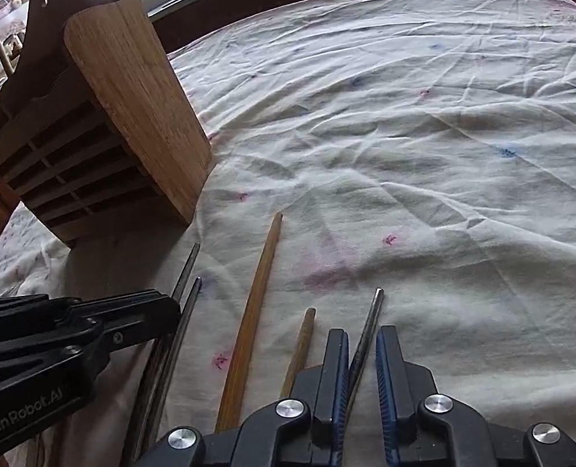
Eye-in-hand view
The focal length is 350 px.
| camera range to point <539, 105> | 164mm |
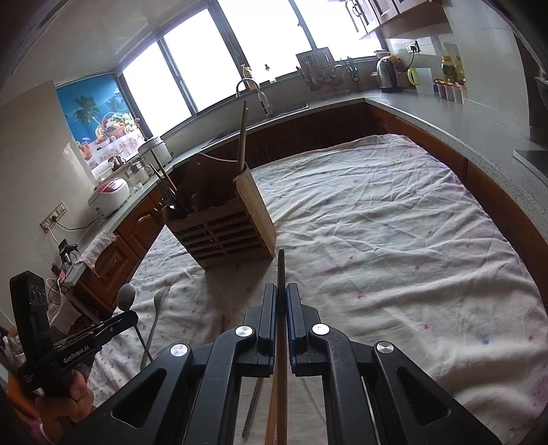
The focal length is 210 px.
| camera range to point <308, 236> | 344mm |
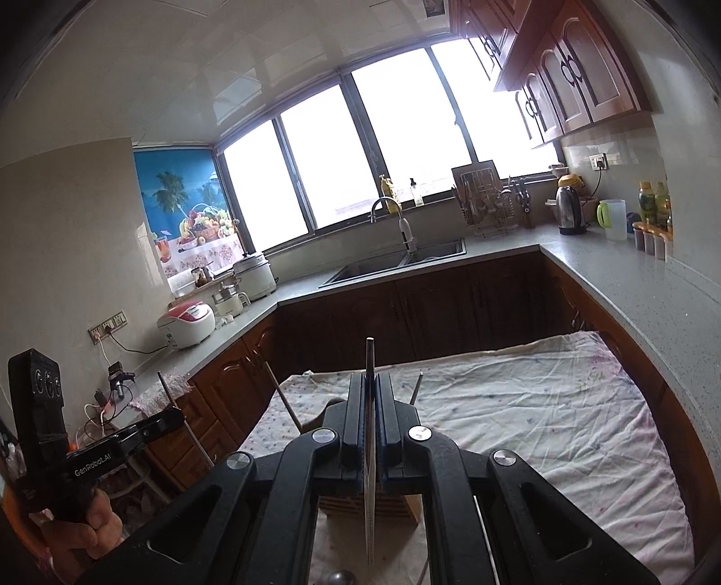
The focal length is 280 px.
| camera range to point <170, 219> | 1578mm |
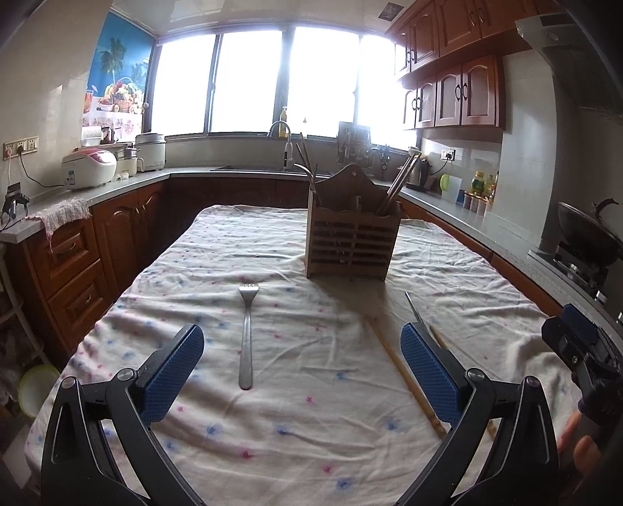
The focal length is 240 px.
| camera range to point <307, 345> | 255mm |
